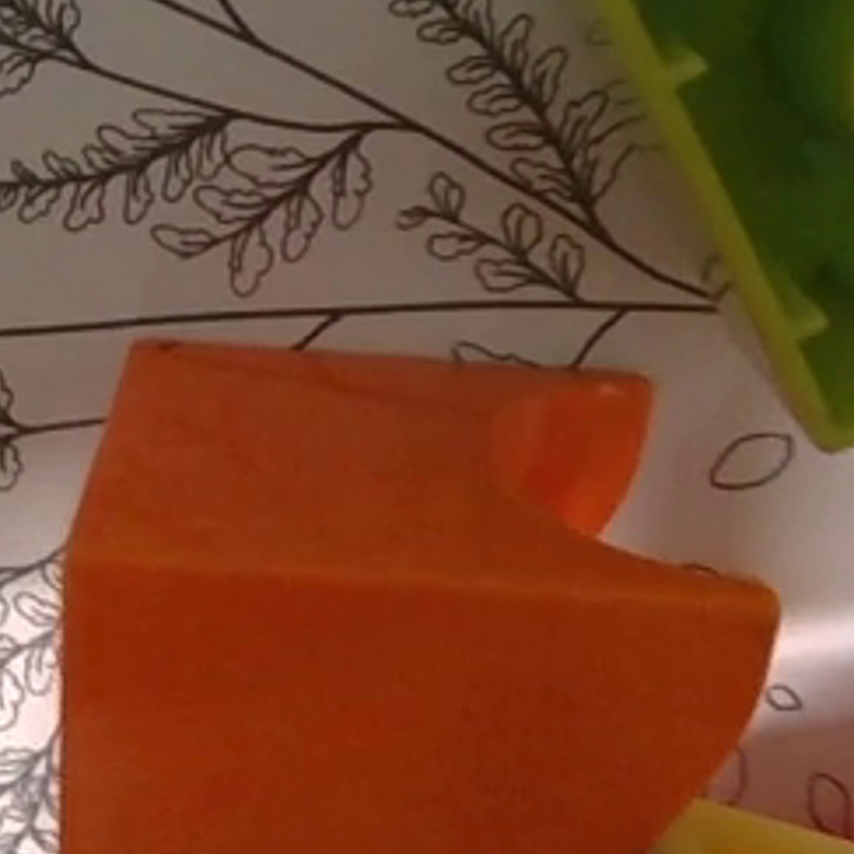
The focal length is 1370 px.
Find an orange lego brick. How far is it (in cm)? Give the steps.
Pixel: (386, 719)
Opposite edges: (63, 759), (714, 763)
Apparent span = √((714 − 63)² + (763 − 759)²) = 651 px
True span ≈ 3.6 cm
Depth = focal length × true span ÷ apparent span = 1370 × 3.6 ÷ 651 = 7.6 cm
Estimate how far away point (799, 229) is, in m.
0.08
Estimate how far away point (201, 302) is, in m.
0.10
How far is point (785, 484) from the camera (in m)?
0.10
